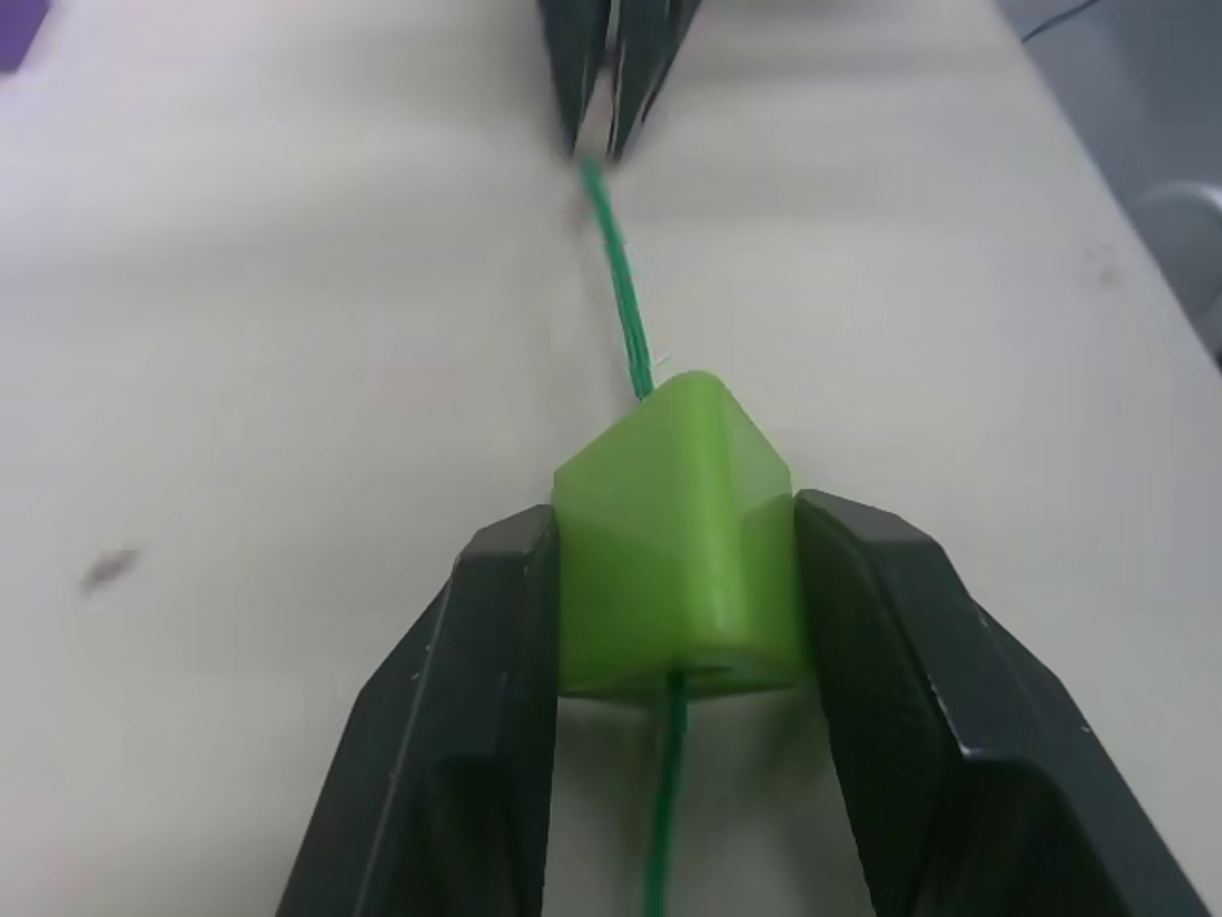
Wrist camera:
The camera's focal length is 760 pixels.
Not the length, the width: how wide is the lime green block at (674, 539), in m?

0.028m

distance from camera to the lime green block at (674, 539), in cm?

7.9cm

